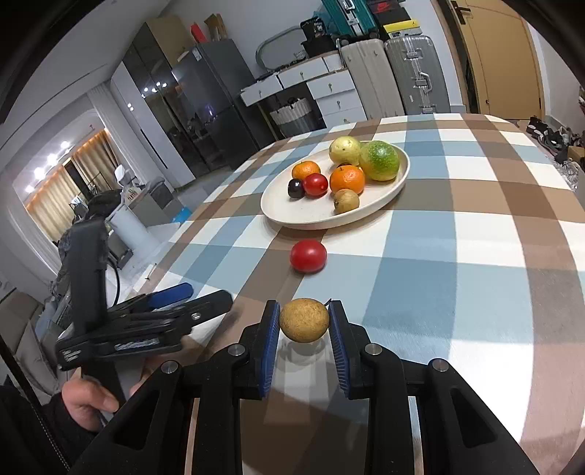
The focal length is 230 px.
- How far should the jaws open to grab the tomato at (307, 254)? [cm] No need to be exact. Reply in plain English.
- The tomato at (307, 254) has a width of 3 cm.
- please estimate depth for the fridge at (212, 75)
[cm] No need to be exact. Reply in plain English.
- The distance from the camera to the fridge at (212, 75) comes out to 144 cm.
- Roughly how far is the fridge at (212, 75) from the tomato at (307, 254) in the actual scene? [cm] No need to be exact. Reply in plain English.
- The fridge at (212, 75) and the tomato at (307, 254) sit about 222 cm from each other.
- If I'm looking through this camera, how far away is the plate at (305, 213)? [cm] No need to be exact. Reply in plain English.
- The plate at (305, 213) is at a depth of 27 cm.
